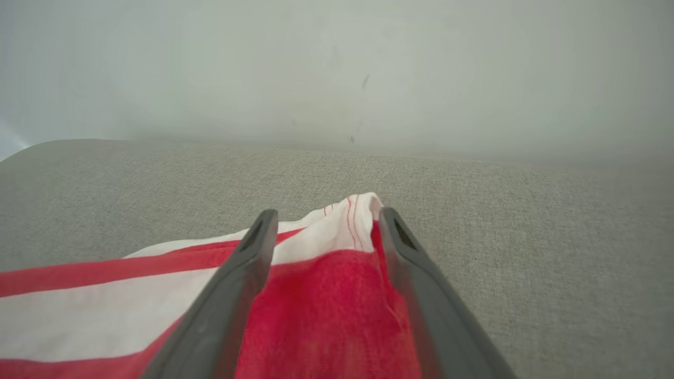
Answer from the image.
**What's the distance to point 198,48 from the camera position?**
It's about 335 mm away.

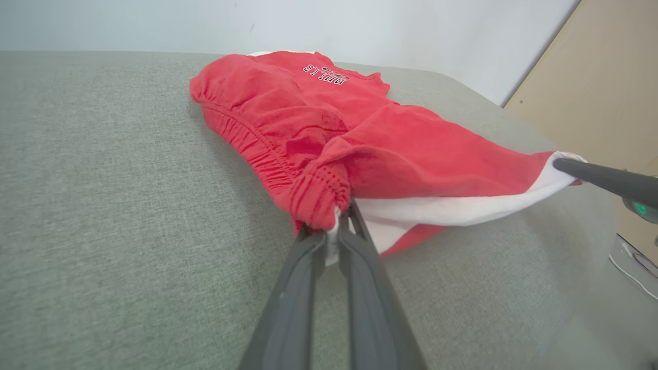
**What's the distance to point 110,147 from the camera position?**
It's about 164 mm away.

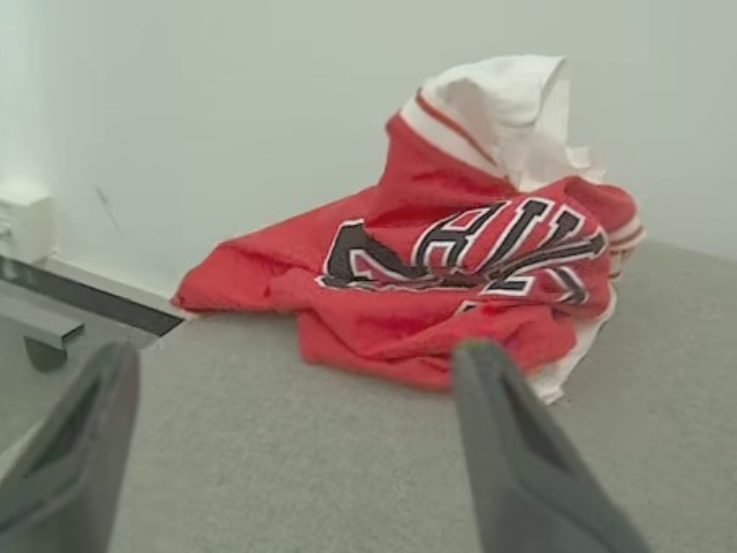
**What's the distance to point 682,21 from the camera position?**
It's about 676 mm away.

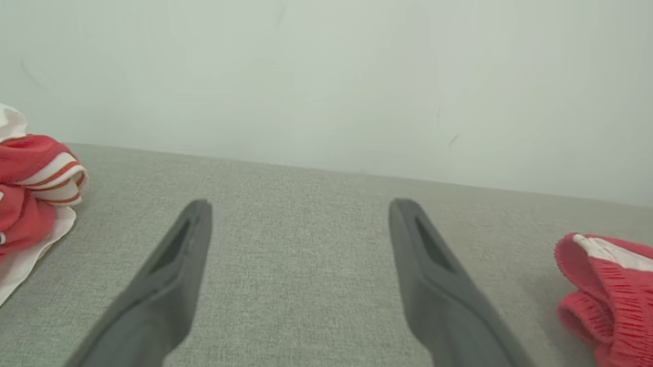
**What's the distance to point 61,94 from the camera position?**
It's about 567 mm away.

